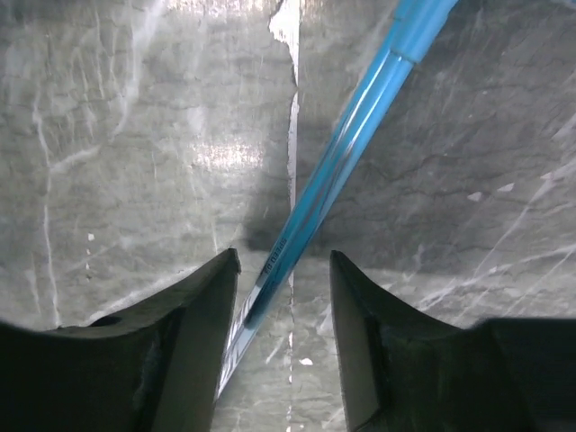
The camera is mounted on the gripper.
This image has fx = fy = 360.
Q1. I want to know how far the spot at column 526, row 131 is from the camera.
Options: 11.7 centimetres | 40.9 centimetres | 21.9 centimetres
A1. 11.7 centimetres

Q2. how far is it the spot at column 374, row 215 to the spot at column 151, row 297
Options: 4.4 centimetres | 8.7 centimetres | 17.4 centimetres | 2.2 centimetres
A2. 8.7 centimetres

Q3. From the camera's point of view, which is nearer: the spot at column 126, row 374 or the spot at column 96, row 169?
Options: the spot at column 96, row 169 | the spot at column 126, row 374
A3. the spot at column 126, row 374

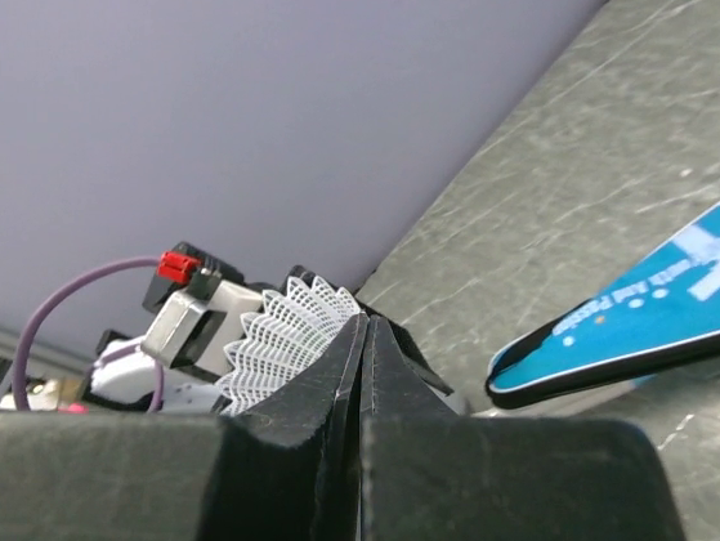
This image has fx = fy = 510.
Q4. I want to know how far the spot at column 107, row 369 is from the camera.
Options: 58.5 centimetres | 90.6 centimetres
A4. 58.5 centimetres

Q5. how far is it the spot at column 634, row 95 to the spot at column 634, row 275
Options: 56.3 centimetres | 29.8 centimetres
A5. 29.8 centimetres

Q6. From the camera's point of view, which is nearer: the spot at column 634, row 95 or the spot at column 246, row 236?
Options: the spot at column 634, row 95 | the spot at column 246, row 236
A6. the spot at column 634, row 95

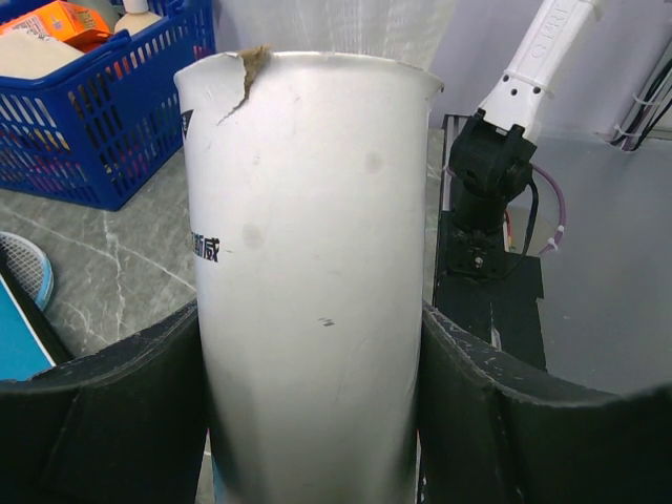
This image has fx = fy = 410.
Q7. I want to know how far the spot at column 281, row 350 is from the camera.
Options: 15.3 centimetres | 26.2 centimetres | 9.0 centimetres | 44.9 centimetres
A7. 9.0 centimetres

Q8. how far is it the spot at column 204, row 257 to the spot at column 628, row 202
Options: 67.5 centimetres | 33.7 centimetres | 16.9 centimetres
A8. 67.5 centimetres

Q9. From the camera's point of view, which is nearer: the spot at column 25, row 333 or the spot at column 460, row 339?
Options: the spot at column 460, row 339 | the spot at column 25, row 333
A9. the spot at column 460, row 339

